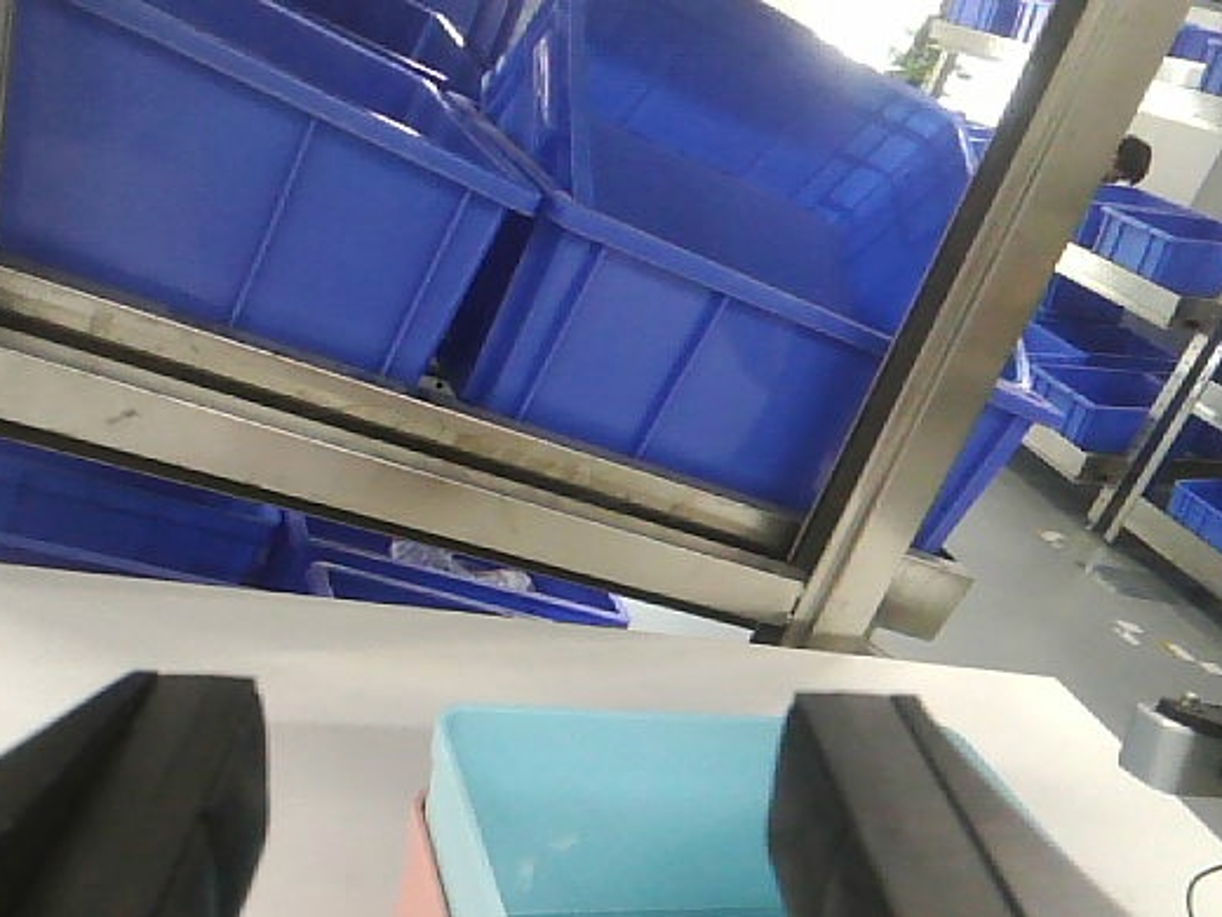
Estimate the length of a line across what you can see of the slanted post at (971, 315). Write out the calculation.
Actual span ≈ 7.0 cm
Opposite edges: (923, 291), (1016, 337)
Apparent span = sqrt((1016 - 923)^2 + (337 - 291)^2) = 104 px
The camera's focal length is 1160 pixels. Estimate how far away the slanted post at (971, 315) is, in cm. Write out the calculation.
Depth = focal length * actual span / apparent span = 1160 * 7.0 / 104 = 78.1 cm
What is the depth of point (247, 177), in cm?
69.6
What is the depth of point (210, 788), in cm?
9.7
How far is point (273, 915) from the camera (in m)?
0.51
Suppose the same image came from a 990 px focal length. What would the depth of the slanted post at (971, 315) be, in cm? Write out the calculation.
Depth = focal length * actual span / apparent span = 990 * 7.0 / 104 = 66.6 cm
